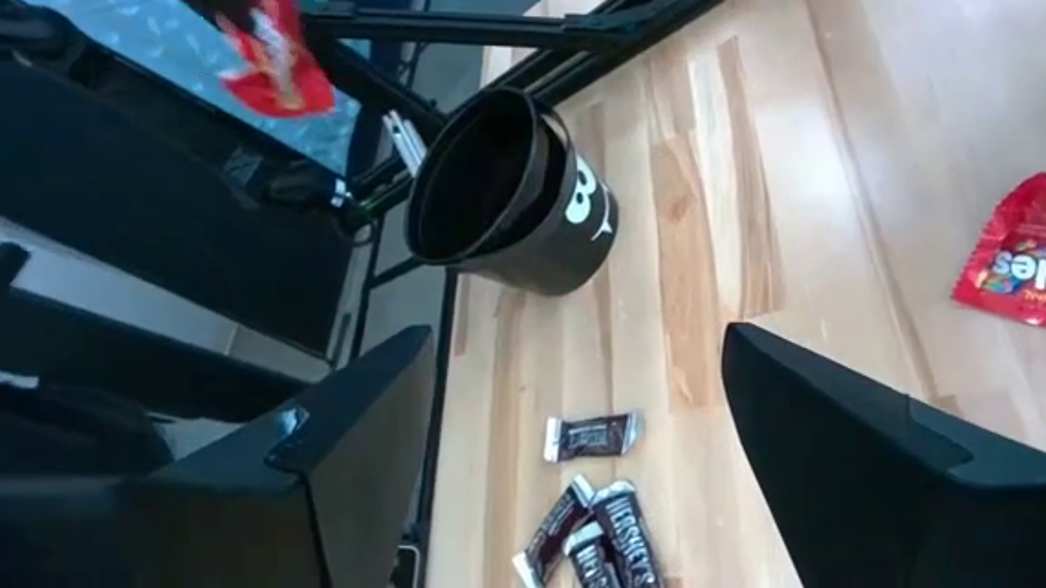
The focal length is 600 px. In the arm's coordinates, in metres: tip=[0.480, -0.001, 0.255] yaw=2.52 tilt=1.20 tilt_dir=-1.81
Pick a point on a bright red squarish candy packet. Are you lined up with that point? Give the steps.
Bright red squarish candy packet: at (1043, 277)
Going straight down, the gripper lands at: (967, 569)
Gap right in the picture: about 0.078 m
Gap up in the picture: about 0.105 m
Picture right, in the arm's axes = (cos(yaw), sin(yaw)) = (cos(2.52), sin(2.52)) = (-0.813, 0.582)
Picture up, in the arm's axes = (-sin(yaw), cos(yaw)) = (-0.582, -0.813)
Move = gap right * picture right + gap up * picture up = 0.078 * (-0.813, 0.582) + 0.105 * (-0.582, -0.813) = (-0.125, -0.040) m
Target = tip + move = (0.480, -0.001) + (-0.125, -0.040) = (0.355, -0.041) m
Length of the move = sqrt((-0.125)^2 + (-0.040)^2) = 0.131 m
Lined up (within 0.02 m)? 0.131 >= 0.02, so no
